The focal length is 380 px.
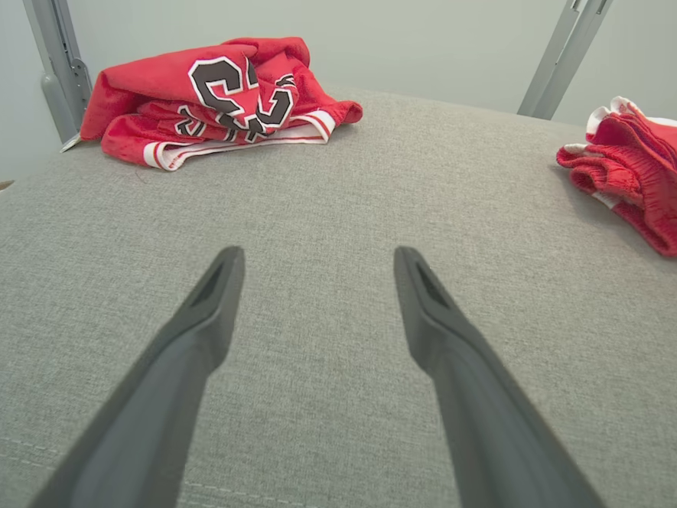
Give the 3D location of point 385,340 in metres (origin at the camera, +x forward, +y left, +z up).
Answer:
(0.216, -0.026, -0.048)

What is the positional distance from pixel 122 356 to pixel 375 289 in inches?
5.81

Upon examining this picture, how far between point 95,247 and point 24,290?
0.046 metres

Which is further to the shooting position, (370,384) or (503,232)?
(503,232)

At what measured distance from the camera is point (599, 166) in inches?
12.05

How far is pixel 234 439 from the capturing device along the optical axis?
0.180 metres

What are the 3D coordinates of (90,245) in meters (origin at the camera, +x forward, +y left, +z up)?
(0.229, 0.162, 0.005)

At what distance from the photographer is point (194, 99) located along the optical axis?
27.2cm

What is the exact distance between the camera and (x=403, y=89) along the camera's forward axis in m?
0.776

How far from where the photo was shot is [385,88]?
2.551ft

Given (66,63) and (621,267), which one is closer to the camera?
(621,267)

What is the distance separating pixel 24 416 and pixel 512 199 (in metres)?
0.355

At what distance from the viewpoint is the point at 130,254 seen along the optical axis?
0.748 ft

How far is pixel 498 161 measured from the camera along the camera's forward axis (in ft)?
1.188

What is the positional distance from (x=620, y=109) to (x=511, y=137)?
0.357ft

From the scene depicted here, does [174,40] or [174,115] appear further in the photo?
[174,40]

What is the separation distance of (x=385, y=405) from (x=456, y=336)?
133 millimetres

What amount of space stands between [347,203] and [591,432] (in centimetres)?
19.9

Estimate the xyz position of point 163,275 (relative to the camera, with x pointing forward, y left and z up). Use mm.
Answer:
(221, 107, -13)

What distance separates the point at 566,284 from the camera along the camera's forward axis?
0.853ft

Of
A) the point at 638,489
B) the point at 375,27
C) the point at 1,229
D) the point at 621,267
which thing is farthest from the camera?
the point at 375,27

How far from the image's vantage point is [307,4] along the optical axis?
68.4 cm

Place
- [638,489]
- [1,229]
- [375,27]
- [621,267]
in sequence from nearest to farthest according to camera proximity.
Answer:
1. [638,489]
2. [1,229]
3. [621,267]
4. [375,27]
